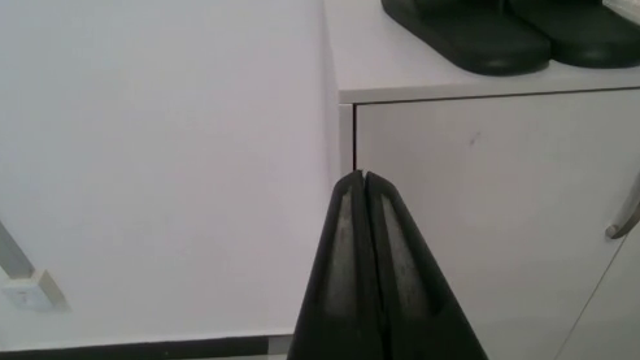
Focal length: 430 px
depth of the surface at (226, 31) relative to the cabinet door seen at (501, 212), how much more
[centimeters] Answer: approx. 17.0 centimeters
what depth is the surface at (72, 257) at
[centimeters] Answer: approx. 64.8 centimeters
closer to camera: the surface at (303, 100) or the surface at (366, 161)? Answer: the surface at (366, 161)
the depth at the surface at (257, 202) (centimeters)? Answer: approx. 60.3 centimeters
How far does the surface at (57, 274) lie from the point of view of this shot (centimeters)? Answer: approx. 66.8 centimeters
does the surface at (226, 239) sit further than 37 centimeters away from the lens Answer: yes
